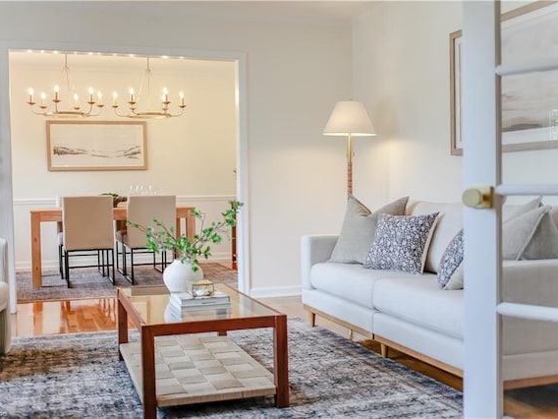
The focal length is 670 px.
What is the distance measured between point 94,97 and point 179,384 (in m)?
5.79

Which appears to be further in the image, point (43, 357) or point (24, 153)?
point (24, 153)

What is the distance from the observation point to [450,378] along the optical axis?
328cm

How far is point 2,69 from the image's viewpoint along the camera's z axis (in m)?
5.09

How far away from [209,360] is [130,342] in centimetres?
79

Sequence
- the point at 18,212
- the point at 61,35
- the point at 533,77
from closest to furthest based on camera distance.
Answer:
the point at 533,77, the point at 61,35, the point at 18,212

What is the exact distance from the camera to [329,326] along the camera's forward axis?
451cm

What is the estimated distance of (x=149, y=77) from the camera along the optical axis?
8272mm

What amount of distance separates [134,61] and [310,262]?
434 cm

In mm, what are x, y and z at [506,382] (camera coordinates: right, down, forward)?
(549, 416, 1600)

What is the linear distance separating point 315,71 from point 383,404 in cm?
377

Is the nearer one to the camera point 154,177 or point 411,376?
point 411,376

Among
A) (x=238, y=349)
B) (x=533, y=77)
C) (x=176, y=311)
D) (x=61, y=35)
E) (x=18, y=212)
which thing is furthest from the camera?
(x=18, y=212)

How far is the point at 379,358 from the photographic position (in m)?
3.61

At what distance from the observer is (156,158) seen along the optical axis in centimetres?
836

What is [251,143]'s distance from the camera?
19.0 ft

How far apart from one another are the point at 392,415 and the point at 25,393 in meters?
1.66

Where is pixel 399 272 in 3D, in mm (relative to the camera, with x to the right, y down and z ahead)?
(699, 368, 3854)

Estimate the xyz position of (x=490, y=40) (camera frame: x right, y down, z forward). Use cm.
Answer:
(50, -40, 156)

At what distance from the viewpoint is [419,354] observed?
3.20 metres

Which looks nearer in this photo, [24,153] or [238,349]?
[238,349]

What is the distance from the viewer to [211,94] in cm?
855

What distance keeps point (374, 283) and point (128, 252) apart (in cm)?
504
